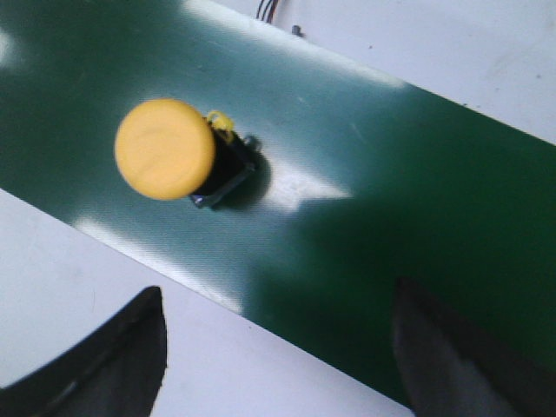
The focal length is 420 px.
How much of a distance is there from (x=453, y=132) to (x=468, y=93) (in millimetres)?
77

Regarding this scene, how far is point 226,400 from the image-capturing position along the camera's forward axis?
11.38 inches

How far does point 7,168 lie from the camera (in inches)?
9.51

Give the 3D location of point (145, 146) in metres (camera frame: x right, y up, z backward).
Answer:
(-0.048, 0.019, -0.151)

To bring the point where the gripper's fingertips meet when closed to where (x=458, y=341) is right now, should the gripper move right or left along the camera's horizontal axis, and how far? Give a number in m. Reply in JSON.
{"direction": "right", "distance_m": 0.033}

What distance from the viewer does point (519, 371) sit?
0.235ft

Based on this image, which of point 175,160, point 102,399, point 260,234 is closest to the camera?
point 102,399

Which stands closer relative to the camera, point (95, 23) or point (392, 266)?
point (392, 266)

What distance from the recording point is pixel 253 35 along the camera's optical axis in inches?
8.86

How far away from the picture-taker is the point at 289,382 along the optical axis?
0.930 ft

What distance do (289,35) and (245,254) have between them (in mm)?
117

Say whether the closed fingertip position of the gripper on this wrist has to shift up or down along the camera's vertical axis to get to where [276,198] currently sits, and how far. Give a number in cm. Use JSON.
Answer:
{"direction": "up", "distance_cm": 3.2}

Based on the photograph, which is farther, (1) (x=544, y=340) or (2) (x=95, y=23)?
(2) (x=95, y=23)

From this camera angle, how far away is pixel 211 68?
228mm

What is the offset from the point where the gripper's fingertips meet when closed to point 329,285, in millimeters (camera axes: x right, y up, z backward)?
(24, -12, -100)

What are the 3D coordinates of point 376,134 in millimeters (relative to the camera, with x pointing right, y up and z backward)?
(48, 33, -215)

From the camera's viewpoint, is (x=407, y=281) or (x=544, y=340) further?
(x=544, y=340)

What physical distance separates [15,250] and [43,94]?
0.132 meters

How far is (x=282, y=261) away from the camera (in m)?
0.221

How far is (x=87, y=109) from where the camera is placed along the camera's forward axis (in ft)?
0.777

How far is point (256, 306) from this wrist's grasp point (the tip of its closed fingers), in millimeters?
109

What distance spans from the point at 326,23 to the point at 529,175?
158mm

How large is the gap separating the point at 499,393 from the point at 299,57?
0.188m

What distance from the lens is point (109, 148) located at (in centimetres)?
23.5

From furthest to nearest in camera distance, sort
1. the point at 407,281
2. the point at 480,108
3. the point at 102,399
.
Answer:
the point at 480,108 → the point at 407,281 → the point at 102,399

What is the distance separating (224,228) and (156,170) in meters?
0.081

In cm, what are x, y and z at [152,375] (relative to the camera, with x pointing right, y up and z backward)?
(-3.0, -4.2, -10.1)
